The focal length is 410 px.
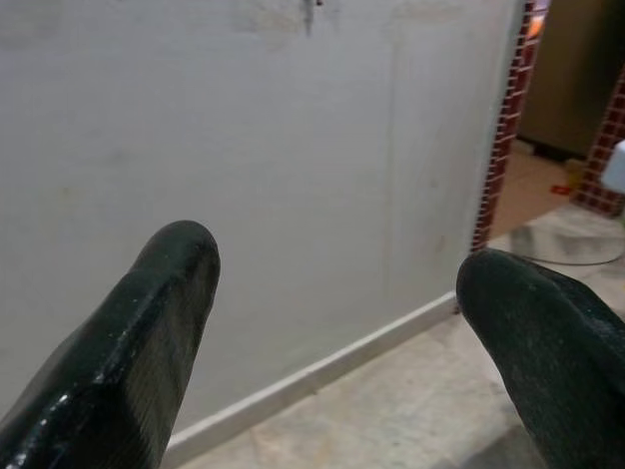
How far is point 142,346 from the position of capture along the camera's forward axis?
6.2 cm

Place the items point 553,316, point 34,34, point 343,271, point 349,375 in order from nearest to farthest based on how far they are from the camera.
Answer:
1. point 553,316
2. point 34,34
3. point 343,271
4. point 349,375

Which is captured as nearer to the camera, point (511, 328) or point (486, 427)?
point (511, 328)

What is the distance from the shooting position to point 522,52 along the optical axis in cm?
84.3

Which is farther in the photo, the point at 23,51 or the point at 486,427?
the point at 486,427

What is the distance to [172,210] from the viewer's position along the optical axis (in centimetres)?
61.3

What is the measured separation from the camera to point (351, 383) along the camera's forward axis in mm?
1015

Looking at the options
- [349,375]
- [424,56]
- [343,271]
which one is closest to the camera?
[424,56]

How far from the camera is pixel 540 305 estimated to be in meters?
0.075

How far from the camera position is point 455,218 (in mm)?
1001

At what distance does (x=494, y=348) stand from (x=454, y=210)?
947 mm

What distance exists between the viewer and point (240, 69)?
572 millimetres

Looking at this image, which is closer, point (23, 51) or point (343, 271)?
point (23, 51)

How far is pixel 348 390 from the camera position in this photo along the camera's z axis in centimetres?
100.0

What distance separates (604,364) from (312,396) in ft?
3.292

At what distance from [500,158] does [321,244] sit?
1.601 feet

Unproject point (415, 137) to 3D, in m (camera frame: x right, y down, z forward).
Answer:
(0.208, -0.196, 0.822)

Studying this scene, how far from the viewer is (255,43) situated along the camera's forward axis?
1.862 feet

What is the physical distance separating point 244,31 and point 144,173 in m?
0.238

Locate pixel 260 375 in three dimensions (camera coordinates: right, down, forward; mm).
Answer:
(-114, 307, 885)

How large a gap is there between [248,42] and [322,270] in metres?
0.454

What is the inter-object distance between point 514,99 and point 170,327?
0.992m

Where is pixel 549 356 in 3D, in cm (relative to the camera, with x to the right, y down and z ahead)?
(4.2, 2.2, 7.1)
